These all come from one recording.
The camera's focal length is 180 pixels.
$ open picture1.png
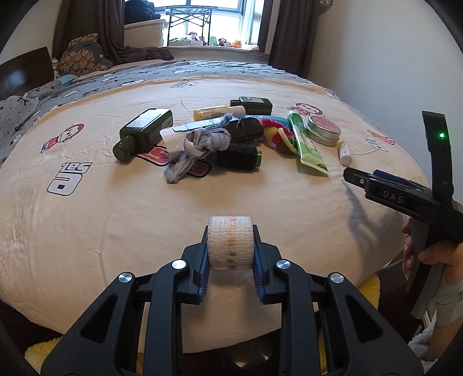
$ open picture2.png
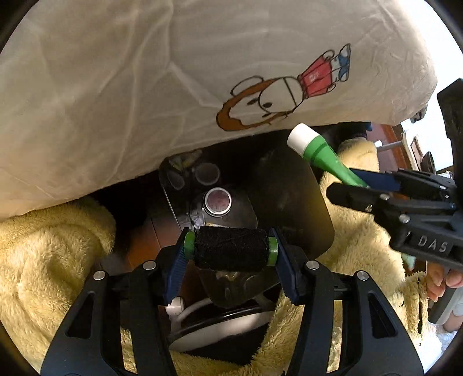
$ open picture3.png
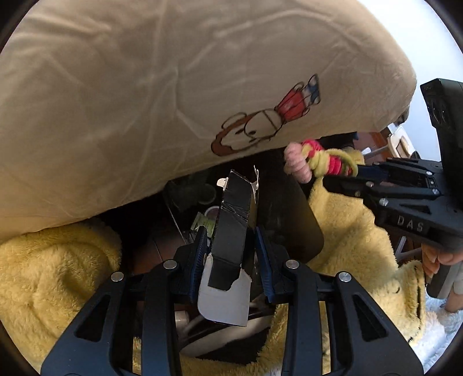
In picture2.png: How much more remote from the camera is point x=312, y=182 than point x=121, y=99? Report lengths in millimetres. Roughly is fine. Point x=312, y=182 sits 151 mm further back.
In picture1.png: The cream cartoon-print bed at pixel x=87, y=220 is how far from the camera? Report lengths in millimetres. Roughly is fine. It's roughly 125 mm from the lens.
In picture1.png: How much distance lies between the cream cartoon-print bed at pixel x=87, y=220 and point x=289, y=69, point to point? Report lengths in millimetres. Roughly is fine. Around 1842 mm.
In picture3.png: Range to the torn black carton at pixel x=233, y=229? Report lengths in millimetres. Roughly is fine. That's 102 mm.
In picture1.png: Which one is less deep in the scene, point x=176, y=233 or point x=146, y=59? point x=176, y=233
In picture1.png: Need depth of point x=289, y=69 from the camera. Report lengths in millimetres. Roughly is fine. Looks like 1381 mm.
